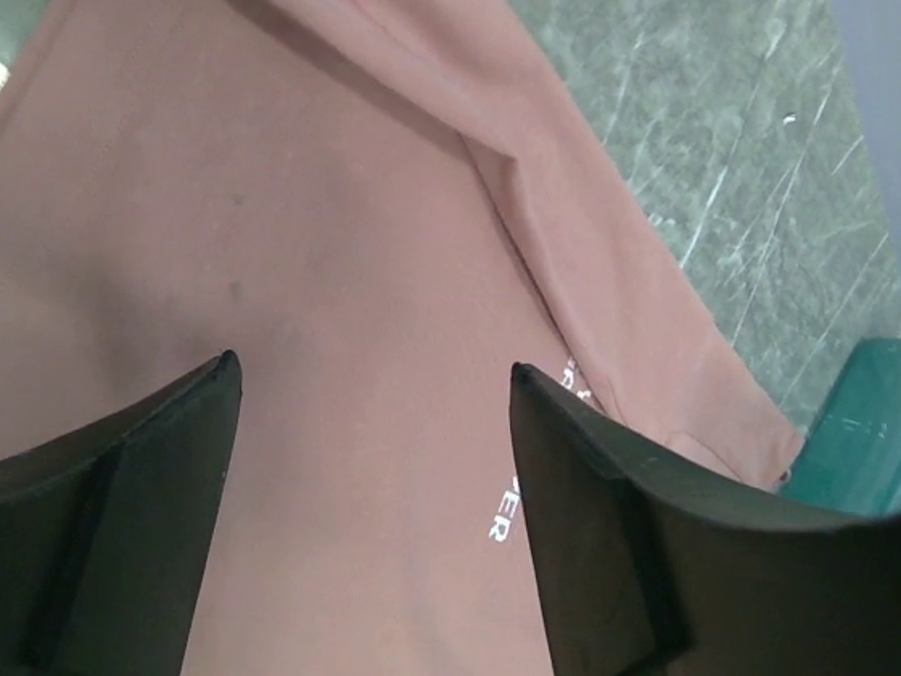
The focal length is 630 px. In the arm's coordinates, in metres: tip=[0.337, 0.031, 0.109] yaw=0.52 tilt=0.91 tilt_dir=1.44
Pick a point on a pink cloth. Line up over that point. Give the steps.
Pink cloth: at (280, 140)
Where the gripper would land: (217, 304)
Error right in the picture ≈ 0.026 m
Error up in the picture ≈ 0.057 m
Picture right, in the arm's axes = (cos(yaw), sin(yaw)) = (cos(0.52), sin(0.52)) = (0.868, 0.497)
Picture up, in the arm's axes = (-sin(yaw), cos(yaw)) = (-0.497, 0.868)
Move = error right × picture right + error up × picture up = 0.026 × (0.868, 0.497) + 0.057 × (-0.497, 0.868) = (-0.006, 0.062) m
Target = tip + move = (0.337, 0.031) + (-0.006, 0.062) = (0.331, 0.093) m
Length of the move = √((-0.006)² + 0.062²) = 0.062 m
Lined up before the move (within 0.02 m)? 0.062 ≥ 0.02, so no
